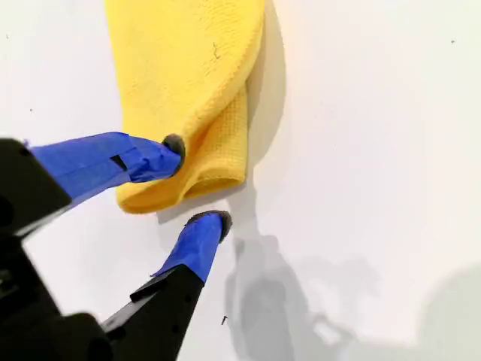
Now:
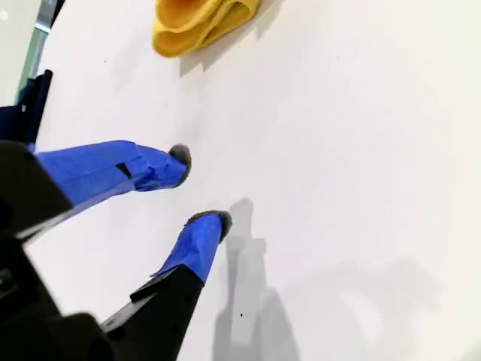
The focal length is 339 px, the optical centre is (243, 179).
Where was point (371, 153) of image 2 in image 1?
[364, 192]
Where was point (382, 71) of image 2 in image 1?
[357, 115]
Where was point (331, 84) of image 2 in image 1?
[310, 128]
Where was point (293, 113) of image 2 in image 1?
[278, 158]
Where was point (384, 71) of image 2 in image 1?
[358, 115]
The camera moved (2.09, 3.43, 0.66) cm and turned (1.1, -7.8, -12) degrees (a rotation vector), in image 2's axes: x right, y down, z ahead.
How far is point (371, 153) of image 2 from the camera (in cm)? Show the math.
Same point in image 1: (364, 192)
Lens distortion: small
Corrected for the turn = (364, 192) rotated by (-1.1, 7.8, 12) degrees = (412, 231)
Disparity in y = 231 - 153 = 78 px
Pixels from centre = 231 - 179 = 52 px
Depth = (focal length · move down - pixels from centre · move ahead) / disparity = (339 · 3.43 - 52 · 0.66) / 78 = (1162.77 - 34.32) / 78 = 1128.45 / 78 = 14.5 cm
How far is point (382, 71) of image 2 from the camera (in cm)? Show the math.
Same point in image 1: (357, 115)
Lens distortion: small
Corrected for the turn = (357, 115) rotated by (-1.1, 7.8, 12) degrees = (422, 150)
Disparity in y = 150 - 71 = 79 px
Pixels from centre = 150 - 179 = -29 px
Depth = (focal length · move down - pixels from centre · move ahead) / disparity = (339 · 3.43 - (-29) · 0.66) / 79 = (1162.77 - (-19.14)) / 79 = 1181.91 / 79 = 15.0 cm
